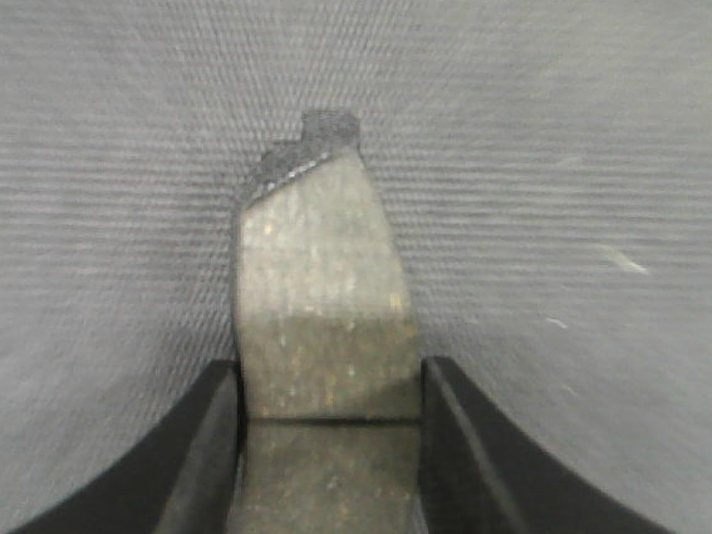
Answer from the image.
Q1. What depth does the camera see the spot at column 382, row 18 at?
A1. 13.3 cm.

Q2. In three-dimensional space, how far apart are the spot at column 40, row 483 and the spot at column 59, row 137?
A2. 7.4 cm.

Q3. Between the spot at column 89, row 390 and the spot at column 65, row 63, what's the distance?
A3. 6.9 cm.

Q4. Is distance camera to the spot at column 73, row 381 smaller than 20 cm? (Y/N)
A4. Y.

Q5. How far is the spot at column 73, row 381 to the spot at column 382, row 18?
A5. 10.2 cm.

